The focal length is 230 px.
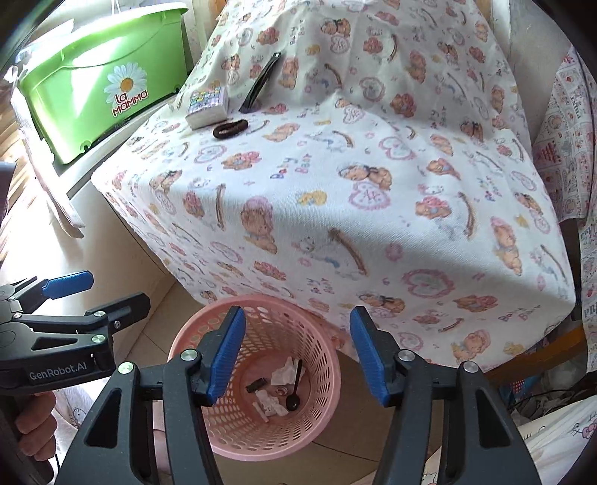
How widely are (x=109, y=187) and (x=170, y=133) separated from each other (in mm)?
116

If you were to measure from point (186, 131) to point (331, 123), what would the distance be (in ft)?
0.632

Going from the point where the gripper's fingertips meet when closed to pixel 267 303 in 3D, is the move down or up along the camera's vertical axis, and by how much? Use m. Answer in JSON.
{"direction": "down", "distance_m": 0.040}

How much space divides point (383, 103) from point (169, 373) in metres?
0.309

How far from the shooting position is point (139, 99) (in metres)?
0.344

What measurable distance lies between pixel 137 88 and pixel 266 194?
0.511 metres

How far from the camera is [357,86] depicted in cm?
22.4

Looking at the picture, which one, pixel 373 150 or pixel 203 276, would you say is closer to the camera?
pixel 373 150

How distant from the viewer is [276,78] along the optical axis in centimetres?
24.3

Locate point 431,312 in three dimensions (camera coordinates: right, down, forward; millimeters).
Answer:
(103, 47, 152)

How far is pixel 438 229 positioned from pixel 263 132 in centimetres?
18.6

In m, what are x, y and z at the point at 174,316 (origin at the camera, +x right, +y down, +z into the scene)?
(-0.341, 0.180, 0.548)

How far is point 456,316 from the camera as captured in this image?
0.473 ft

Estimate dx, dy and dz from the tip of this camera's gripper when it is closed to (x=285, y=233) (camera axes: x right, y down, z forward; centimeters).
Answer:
(-0.9, -4.7, 0.9)

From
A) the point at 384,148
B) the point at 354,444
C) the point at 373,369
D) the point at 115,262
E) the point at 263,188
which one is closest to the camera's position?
the point at 373,369

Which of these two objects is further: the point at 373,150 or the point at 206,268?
the point at 206,268

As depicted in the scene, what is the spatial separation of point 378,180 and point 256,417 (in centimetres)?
48.2

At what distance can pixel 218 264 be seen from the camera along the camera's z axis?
0.264 meters

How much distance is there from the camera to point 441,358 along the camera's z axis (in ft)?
0.603

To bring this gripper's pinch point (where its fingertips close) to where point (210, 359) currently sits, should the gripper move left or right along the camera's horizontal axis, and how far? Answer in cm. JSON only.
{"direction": "left", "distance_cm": 3.3}

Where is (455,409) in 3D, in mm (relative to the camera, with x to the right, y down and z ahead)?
(53, 53, 49)

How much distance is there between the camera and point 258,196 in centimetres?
14.1

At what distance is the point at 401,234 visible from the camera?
0.113 m

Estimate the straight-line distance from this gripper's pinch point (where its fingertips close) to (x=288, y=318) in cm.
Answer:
22.2

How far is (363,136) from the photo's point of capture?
0.615 feet

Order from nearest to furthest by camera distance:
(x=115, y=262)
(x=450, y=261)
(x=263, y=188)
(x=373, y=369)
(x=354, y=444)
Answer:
(x=373, y=369), (x=450, y=261), (x=263, y=188), (x=354, y=444), (x=115, y=262)

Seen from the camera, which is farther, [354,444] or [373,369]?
[354,444]
